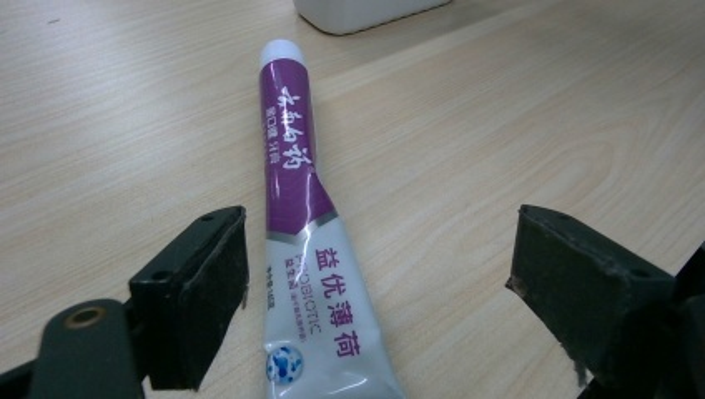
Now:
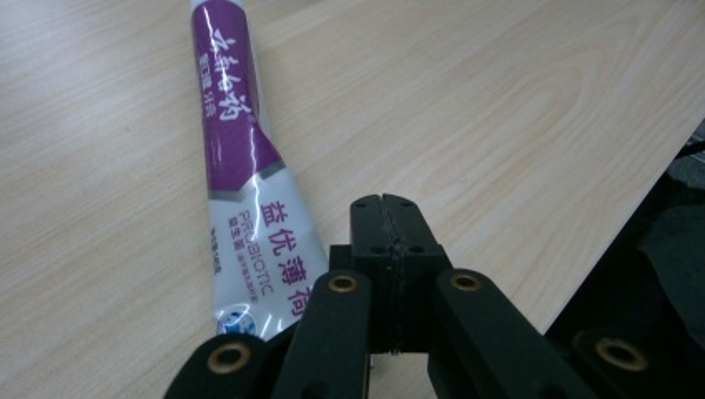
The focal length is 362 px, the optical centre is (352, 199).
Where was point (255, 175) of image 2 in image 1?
[311, 221]
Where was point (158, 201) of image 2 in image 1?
hidden
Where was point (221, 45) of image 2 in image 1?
[288, 101]
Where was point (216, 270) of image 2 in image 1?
[270, 305]
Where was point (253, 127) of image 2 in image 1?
[312, 177]
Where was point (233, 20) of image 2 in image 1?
[298, 78]
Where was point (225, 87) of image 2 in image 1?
[289, 138]
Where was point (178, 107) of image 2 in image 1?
[239, 148]
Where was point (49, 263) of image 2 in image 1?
[117, 282]
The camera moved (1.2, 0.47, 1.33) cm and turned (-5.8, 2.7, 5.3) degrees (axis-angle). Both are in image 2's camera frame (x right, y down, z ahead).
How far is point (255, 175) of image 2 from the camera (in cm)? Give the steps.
In image 1: (311, 221)
Lens distortion: small
Corrected for the turn = (311, 221) rotated by (5.8, -2.7, -5.3) degrees = (294, 189)
Disparity in x = 294 - 255 = 39 px
Pixels from centre = 294 - 352 = -58 px
Depth = (focal length * move right - pixels from centre * move ahead) / disparity = (362 * 1.2 - (-58) * 1.33) / 39 = (434.4 - (-77.14)) / 39 = 511.54 / 39 = 13.1 cm
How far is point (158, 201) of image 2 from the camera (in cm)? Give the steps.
In image 1: hidden, so can't triangulate
Estimated depth ≈ 14.9 cm
